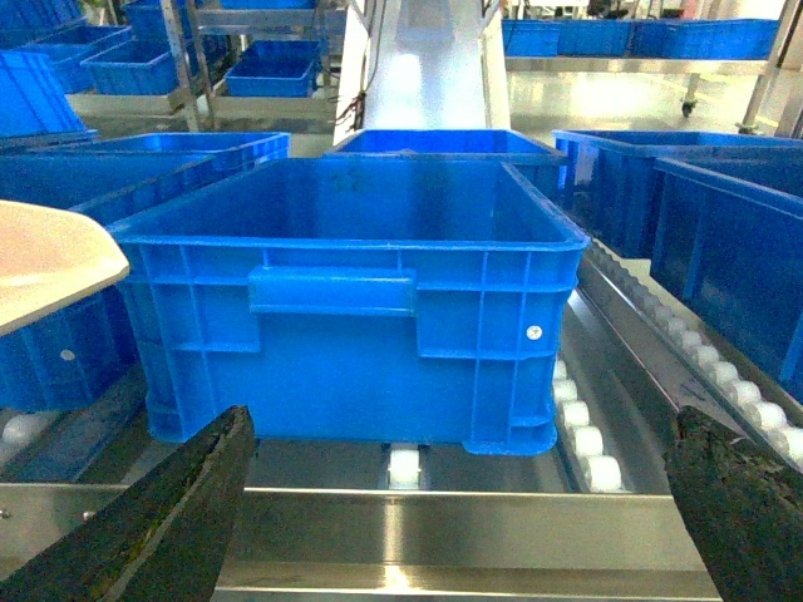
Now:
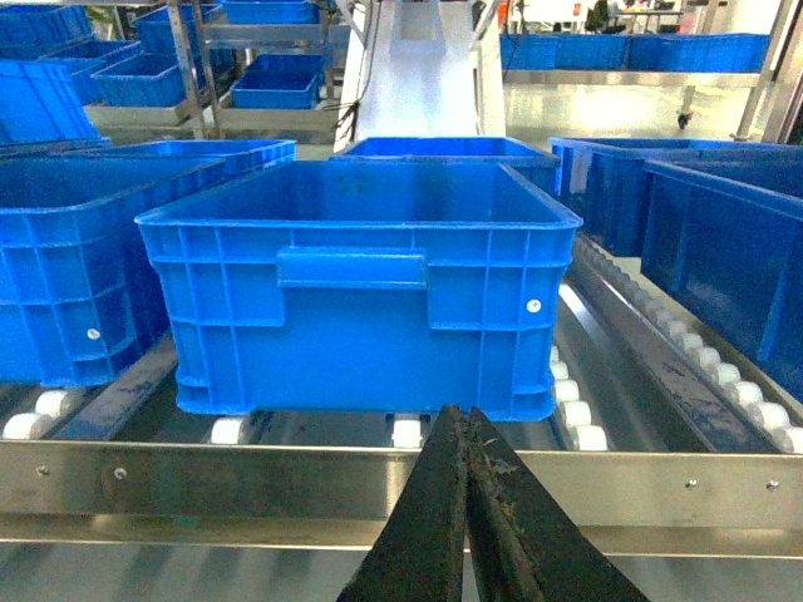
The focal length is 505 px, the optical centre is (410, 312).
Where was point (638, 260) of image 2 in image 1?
[647, 262]
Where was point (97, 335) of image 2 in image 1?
[71, 356]
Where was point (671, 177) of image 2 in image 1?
[685, 177]
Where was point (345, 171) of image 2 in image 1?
[339, 169]
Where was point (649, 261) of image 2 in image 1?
[659, 264]
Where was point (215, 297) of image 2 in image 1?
[189, 322]
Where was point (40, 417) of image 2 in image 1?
[7, 447]
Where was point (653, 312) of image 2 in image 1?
[664, 321]
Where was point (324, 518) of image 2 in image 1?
[311, 563]
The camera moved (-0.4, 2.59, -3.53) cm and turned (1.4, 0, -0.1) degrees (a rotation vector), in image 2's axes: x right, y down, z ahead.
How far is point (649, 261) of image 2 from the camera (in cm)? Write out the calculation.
In image 1: (659, 264)
Lens distortion: small
Without the rotation = (659, 264) rotated by (-1.4, 0, 0.1) degrees = (659, 277)
Disparity in y = 277 - 261 = 16 px
Pixels from centre = 277 - 312 = -35 px
Depth = (focal length * move down - pixels from centre * move ahead) / disparity = (505 * 2.59 - (-35) * (-3.53)) / 16 = (1307.95 - 123.55) / 16 = 1184.4 / 16 = 74.0 cm
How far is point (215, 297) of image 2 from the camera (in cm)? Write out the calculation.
In image 1: (189, 322)
Lens distortion: small
Without the rotation = (189, 322) rotated by (-1.4, 0, 0.1) degrees = (189, 334)
Disparity in y = 334 - 297 = 37 px
Pixels from centre = 334 - 312 = 22 px
Depth = (focal length * move down - pixels from centre * move ahead) / disparity = (505 * 2.59 - 22 * (-3.53)) / 37 = (1307.95 - (-77.66)) / 37 = 1385.61 / 37 = 37.4 cm
